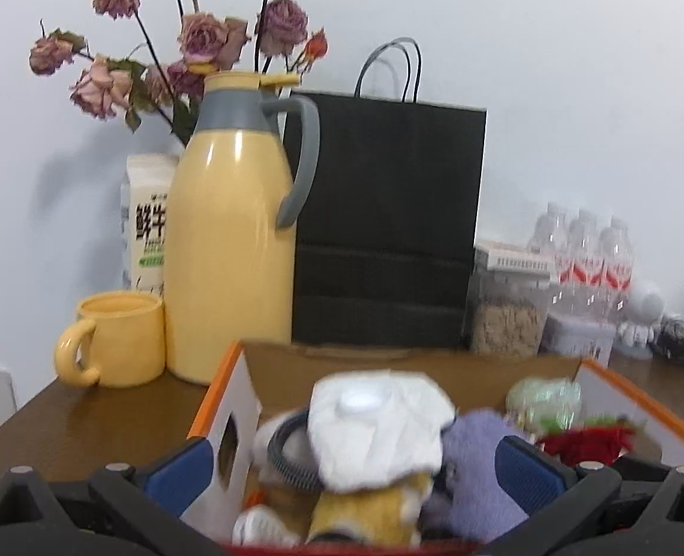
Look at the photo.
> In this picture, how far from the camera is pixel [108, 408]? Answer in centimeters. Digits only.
34.9
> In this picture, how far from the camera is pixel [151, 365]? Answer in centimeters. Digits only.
41.1
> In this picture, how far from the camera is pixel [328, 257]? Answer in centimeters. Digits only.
55.1
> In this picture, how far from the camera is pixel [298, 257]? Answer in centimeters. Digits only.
55.1
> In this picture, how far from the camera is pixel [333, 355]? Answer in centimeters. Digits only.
35.9
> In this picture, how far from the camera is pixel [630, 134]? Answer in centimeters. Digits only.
62.4
